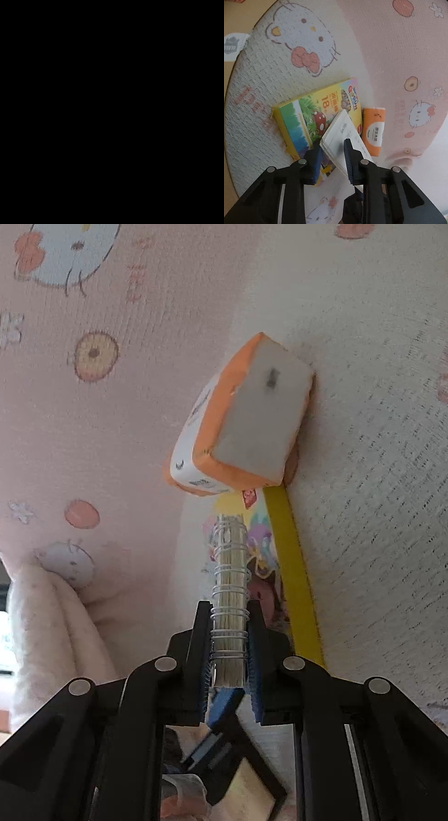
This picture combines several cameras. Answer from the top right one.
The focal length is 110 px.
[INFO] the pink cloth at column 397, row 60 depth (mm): 268
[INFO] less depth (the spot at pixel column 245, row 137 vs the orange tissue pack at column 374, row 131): spot at pixel column 245, row 137
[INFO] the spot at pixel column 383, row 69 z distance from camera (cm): 30
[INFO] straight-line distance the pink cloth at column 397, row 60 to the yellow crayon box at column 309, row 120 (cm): 32
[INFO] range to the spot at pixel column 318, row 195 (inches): 6
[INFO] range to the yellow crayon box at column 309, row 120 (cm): 12
